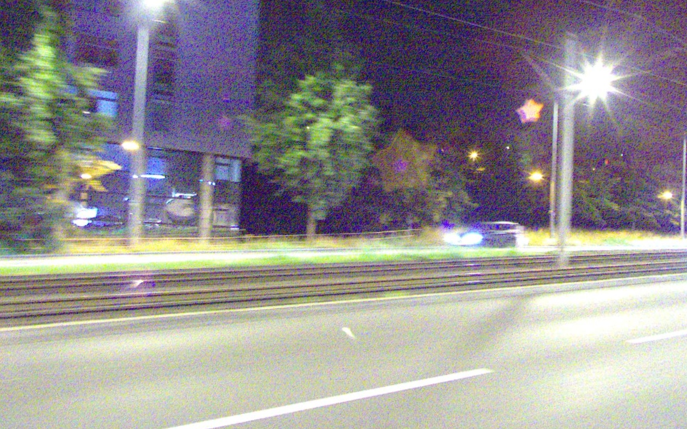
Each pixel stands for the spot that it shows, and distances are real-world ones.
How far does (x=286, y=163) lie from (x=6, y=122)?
14.1 meters

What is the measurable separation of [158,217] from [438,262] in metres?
27.6

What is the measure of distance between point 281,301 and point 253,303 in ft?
1.40

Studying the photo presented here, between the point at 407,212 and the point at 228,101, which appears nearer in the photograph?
the point at 228,101

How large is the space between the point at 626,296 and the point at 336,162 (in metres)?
23.7

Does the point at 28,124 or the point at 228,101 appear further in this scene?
the point at 228,101

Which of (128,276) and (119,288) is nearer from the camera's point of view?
(119,288)

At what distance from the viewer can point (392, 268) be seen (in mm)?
14876

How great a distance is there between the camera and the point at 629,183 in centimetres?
7123

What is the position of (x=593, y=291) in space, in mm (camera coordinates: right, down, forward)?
(4769, 1421, 10860)

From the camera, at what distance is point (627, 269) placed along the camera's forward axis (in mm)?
15137

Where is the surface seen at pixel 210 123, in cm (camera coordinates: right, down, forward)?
(-993, -653, 3921)

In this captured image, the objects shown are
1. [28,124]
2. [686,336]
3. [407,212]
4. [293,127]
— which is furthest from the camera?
[407,212]

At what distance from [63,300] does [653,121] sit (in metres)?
74.1

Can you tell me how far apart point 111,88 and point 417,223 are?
987 inches

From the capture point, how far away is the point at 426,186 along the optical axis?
4284 centimetres

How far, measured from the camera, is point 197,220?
39.3 meters

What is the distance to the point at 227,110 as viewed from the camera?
39.9 metres

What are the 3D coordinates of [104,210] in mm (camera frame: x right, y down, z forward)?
(-16563, -286, 35813)

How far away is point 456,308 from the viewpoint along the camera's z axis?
8.38m

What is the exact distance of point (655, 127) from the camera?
2740 inches

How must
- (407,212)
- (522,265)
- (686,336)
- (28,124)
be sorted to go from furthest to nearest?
(407,212) > (28,124) > (522,265) > (686,336)

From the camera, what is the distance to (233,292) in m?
9.67
